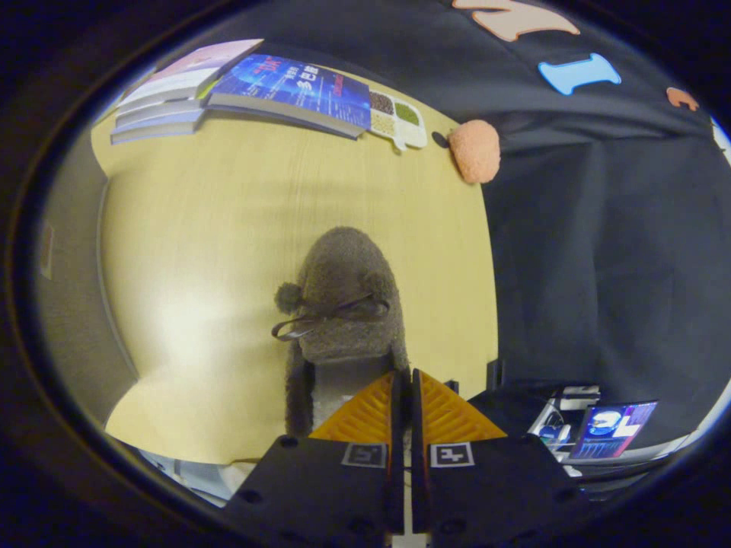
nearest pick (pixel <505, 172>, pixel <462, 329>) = Pixel <462, 329>.
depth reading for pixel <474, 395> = 41.6cm.
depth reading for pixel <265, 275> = 26.0cm.
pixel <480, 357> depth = 43.7cm.
